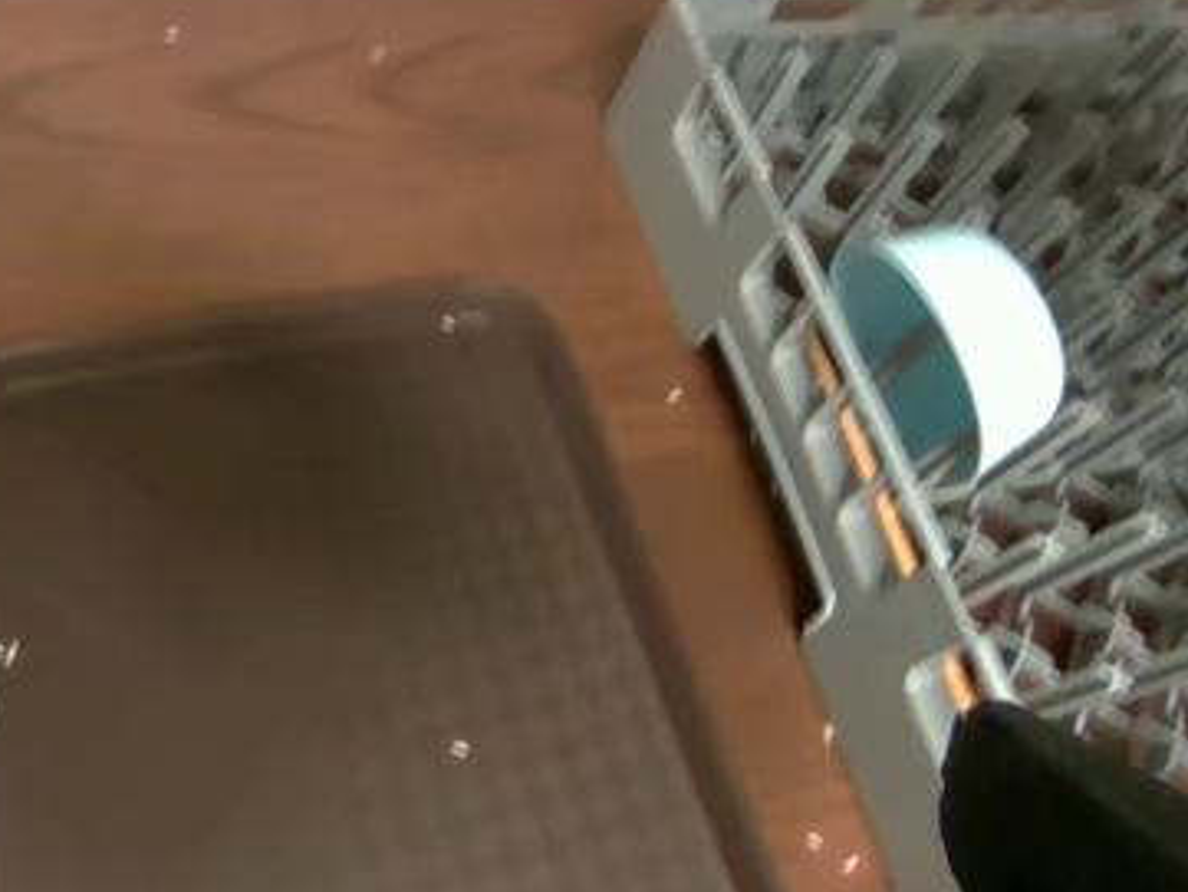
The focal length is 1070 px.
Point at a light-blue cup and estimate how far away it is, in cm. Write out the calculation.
Location: (942, 304)
Edges: (910, 235), (1012, 452)
Size in pixels = sqrt((1012 - 910)^2 + (452 - 235)^2) = 240 px
Actual size ≈ 9.7 cm
Distance from the camera = focal length * actual size / size in pixels = 1070 * 9.7 / 240 = 43.2 cm
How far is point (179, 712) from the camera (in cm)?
41.6
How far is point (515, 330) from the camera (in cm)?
53.2
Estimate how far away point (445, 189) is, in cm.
57.3
